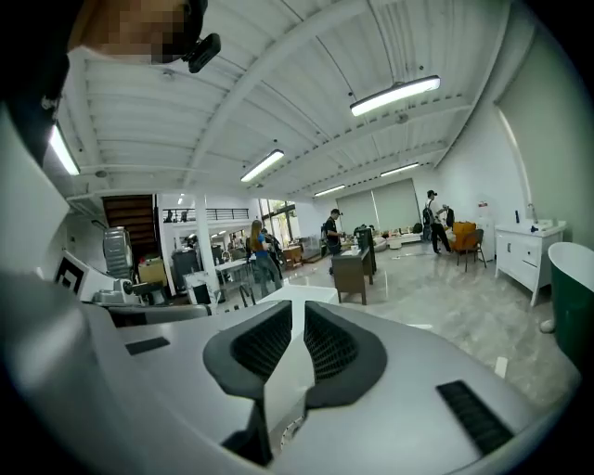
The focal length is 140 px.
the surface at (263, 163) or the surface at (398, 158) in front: The surface at (263, 163)
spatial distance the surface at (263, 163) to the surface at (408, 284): 3.3 metres
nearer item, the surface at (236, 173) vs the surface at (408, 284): The surface at (408, 284)
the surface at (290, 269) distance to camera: 4.8 metres
